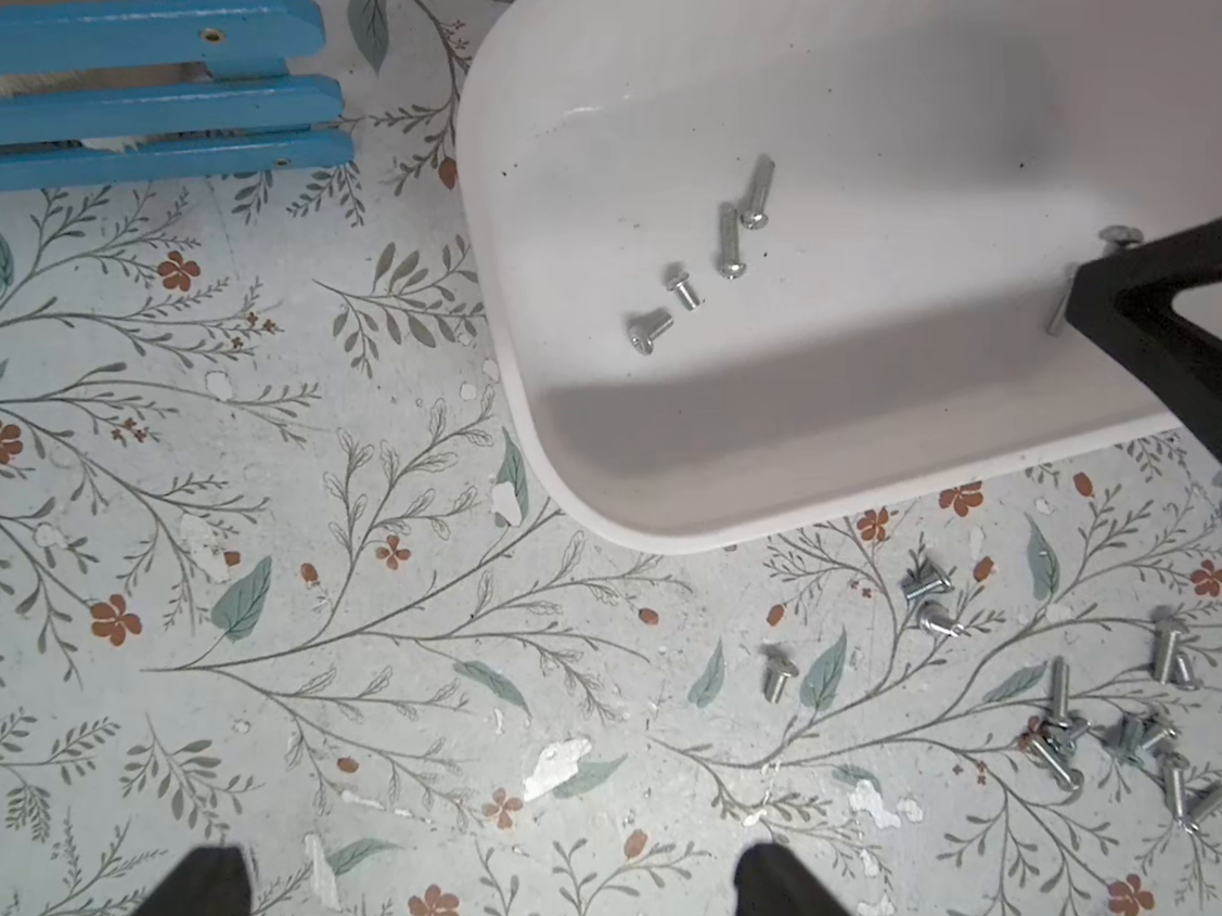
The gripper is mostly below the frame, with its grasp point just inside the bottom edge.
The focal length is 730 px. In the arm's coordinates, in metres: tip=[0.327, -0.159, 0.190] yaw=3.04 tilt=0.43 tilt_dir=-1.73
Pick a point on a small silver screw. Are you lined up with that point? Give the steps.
Small silver screw: pixel (729, 213)
Where the gripper would land: (496, 593)
Gap right in the image ~ 0.087 m
Gap up in the image ~ 0.134 m
Image right, in the arm's axes = (cos(yaw), sin(yaw)) = (cos(3.04), sin(3.04)) = (-0.995, 0.101)
Image up, in the arm's axes = (-sin(yaw), cos(yaw)) = (-0.101, -0.995)
Move = gap right * image right + gap up * image up = 0.087 * (-0.995, 0.101) + 0.134 * (-0.101, -0.995) = (-0.100, -0.125) m
New position = tip + move = (0.327, -0.159) + (-0.100, -0.125) = (0.227, -0.284) m
Distance to move = sqrt((-0.100)**2 + (-0.125)**2) = 0.160 m
Lined up (within 0.02 m)? 0.160 >= 0.02, so no
